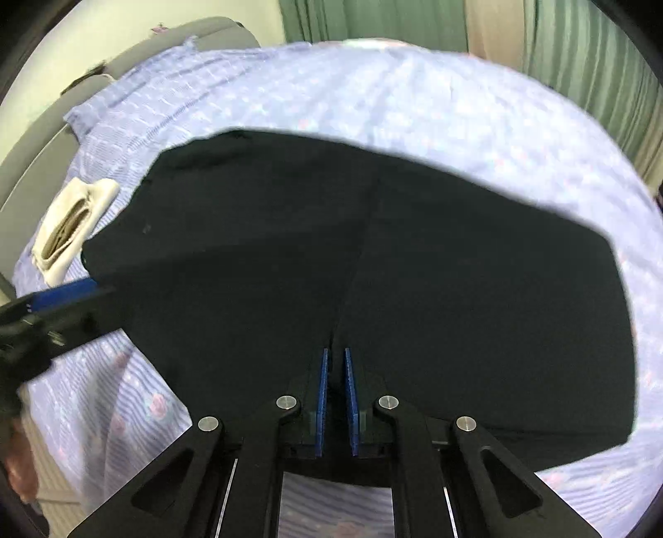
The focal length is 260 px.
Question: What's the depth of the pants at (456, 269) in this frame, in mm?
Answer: about 154 mm

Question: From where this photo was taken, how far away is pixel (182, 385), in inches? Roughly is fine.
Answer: about 5 in

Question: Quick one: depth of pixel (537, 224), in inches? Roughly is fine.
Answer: about 7 in

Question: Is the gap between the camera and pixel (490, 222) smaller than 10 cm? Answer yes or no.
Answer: no

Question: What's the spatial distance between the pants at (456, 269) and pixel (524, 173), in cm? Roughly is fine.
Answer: about 19 cm

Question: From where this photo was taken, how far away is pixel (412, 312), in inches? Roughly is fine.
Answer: about 6 in

